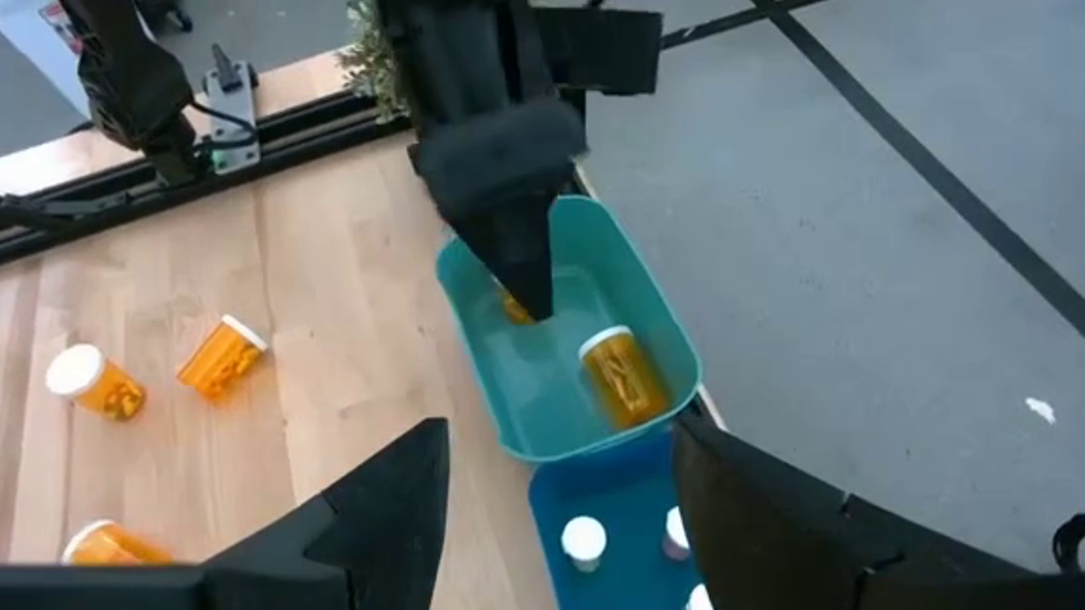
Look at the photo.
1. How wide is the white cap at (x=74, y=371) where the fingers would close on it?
roughly 45 mm
